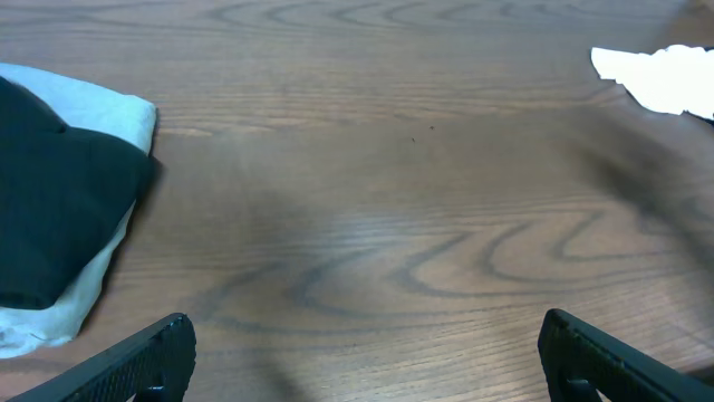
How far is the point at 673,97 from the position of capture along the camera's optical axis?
0.600m

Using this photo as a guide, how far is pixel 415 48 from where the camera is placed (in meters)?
0.595

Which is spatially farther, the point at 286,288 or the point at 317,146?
the point at 317,146

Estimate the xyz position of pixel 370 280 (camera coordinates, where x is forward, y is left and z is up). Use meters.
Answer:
(0.380, -0.011, -0.083)

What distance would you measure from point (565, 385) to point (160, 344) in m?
0.096

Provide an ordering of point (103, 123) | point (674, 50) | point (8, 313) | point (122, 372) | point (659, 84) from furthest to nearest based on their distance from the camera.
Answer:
point (674, 50) → point (659, 84) → point (103, 123) → point (8, 313) → point (122, 372)

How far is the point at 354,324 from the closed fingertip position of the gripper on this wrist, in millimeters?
274

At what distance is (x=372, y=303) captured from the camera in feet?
1.208

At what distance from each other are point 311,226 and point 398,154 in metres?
0.153

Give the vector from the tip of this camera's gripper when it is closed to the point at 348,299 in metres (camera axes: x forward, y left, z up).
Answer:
(0.271, 0.010, -0.066)

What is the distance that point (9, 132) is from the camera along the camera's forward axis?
12.23 inches

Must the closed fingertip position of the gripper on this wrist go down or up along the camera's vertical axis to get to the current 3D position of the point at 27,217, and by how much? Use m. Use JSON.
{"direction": "up", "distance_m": 0.022}

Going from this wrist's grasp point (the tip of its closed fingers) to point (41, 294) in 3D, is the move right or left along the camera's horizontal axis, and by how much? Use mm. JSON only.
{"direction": "left", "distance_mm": 230}

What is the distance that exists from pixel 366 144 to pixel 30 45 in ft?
1.556

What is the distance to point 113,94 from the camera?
0.393 m

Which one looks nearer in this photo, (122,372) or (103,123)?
(122,372)

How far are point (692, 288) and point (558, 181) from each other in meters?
0.192

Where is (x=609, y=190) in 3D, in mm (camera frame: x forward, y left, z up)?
(489, -340, 15)

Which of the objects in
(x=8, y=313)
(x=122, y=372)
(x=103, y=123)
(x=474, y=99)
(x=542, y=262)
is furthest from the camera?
(x=474, y=99)

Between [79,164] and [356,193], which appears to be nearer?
[79,164]

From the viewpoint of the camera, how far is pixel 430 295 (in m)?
0.381

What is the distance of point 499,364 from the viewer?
0.353 metres

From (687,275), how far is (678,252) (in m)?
0.029

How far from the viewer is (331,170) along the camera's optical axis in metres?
0.445

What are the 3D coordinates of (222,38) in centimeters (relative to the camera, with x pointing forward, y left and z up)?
(54.5, 20.8, 24.6)

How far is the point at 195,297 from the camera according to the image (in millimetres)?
347

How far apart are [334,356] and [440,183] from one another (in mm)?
241
